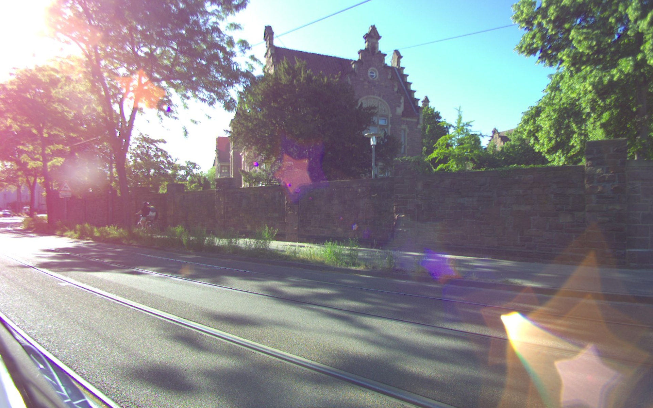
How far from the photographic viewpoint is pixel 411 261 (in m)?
8.67

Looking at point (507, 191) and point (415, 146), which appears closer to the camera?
point (507, 191)

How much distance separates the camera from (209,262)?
10.0 meters

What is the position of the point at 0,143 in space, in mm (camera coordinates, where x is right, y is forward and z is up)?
(-31072, 32840, 5527)

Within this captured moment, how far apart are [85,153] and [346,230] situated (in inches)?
1422

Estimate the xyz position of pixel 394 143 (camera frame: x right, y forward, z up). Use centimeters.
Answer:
(424, 1985, 338)

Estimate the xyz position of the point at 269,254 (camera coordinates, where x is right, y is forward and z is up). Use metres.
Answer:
(-1.53, 10.06, -1.50)

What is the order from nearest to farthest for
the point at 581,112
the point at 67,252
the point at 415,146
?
the point at 67,252 → the point at 581,112 → the point at 415,146

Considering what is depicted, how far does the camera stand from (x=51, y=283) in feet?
23.2

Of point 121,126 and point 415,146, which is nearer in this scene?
point 121,126

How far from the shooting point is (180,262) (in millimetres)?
10226

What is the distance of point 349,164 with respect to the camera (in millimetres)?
18272

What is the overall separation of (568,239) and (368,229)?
5.42 m

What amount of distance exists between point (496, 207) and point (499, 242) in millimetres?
892

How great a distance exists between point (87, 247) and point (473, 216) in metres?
15.1

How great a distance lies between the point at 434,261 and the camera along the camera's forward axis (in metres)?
8.58

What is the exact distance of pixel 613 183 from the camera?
7402 millimetres

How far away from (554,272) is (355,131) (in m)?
11.5

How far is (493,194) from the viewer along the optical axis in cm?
897

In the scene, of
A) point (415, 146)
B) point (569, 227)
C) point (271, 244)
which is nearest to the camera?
point (569, 227)

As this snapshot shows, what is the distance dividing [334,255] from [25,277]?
7161 millimetres

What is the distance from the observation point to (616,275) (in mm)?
6587

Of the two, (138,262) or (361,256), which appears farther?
(138,262)
